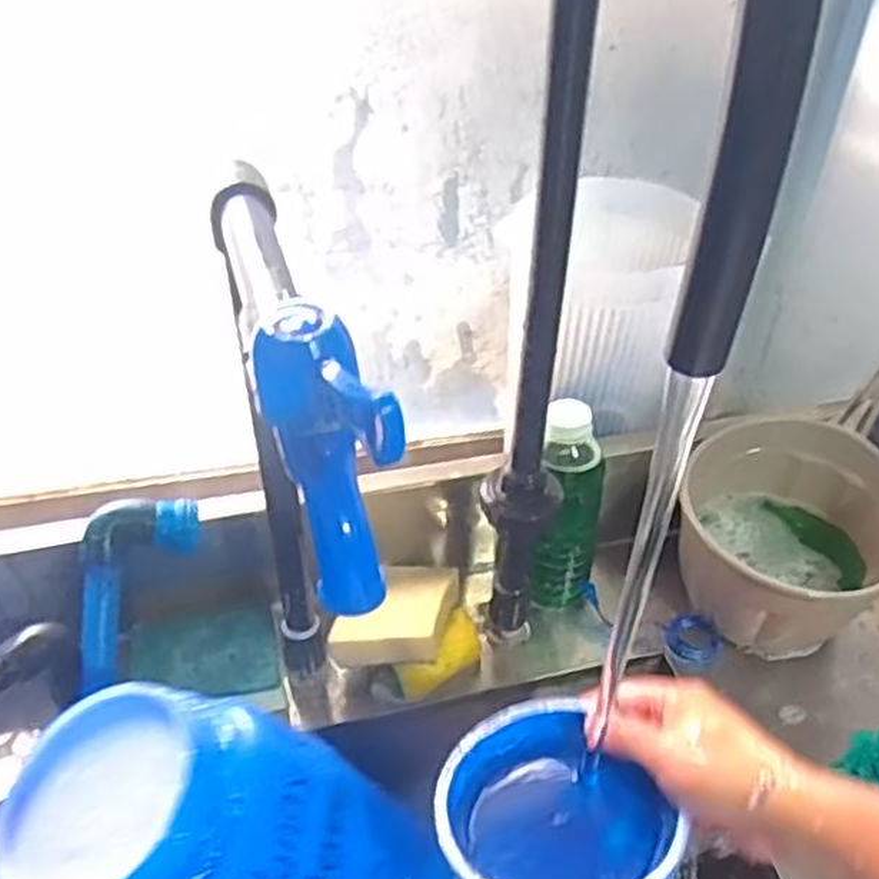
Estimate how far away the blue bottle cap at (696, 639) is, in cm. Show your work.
Endpoints: (664, 638), (721, 638)
Actual size ≈ 4.3 cm
Apparent size = 721 - 664 = 57 px
Focal length ≈ 890 px
Depth = focal length × actual size / apparent size = 890 × 4.3 / 57 = 67.1 cm
